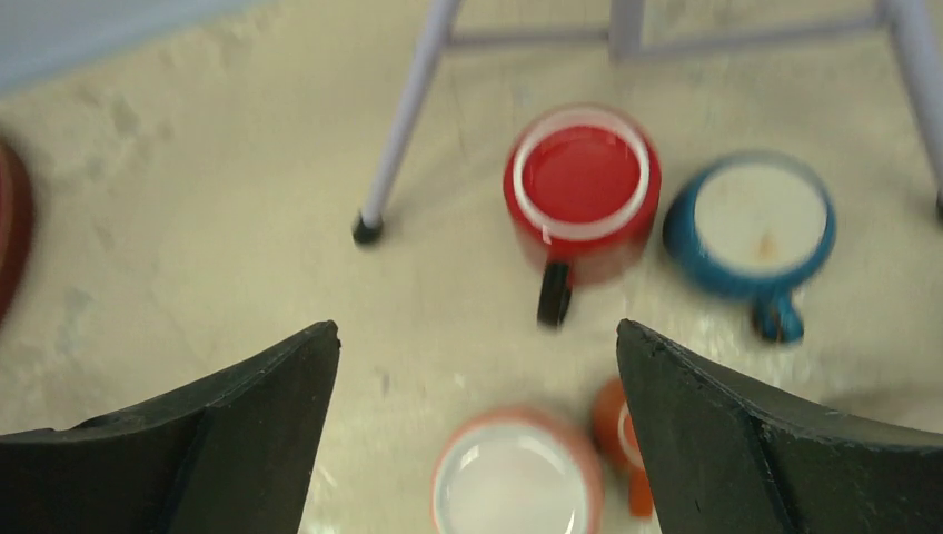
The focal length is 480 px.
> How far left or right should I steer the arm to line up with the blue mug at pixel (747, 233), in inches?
Right by 5.5 in
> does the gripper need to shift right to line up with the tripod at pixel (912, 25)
Yes
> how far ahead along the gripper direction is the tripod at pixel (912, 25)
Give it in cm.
Around 12.7 cm
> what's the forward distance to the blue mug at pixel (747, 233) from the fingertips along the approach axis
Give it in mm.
Around 102 mm
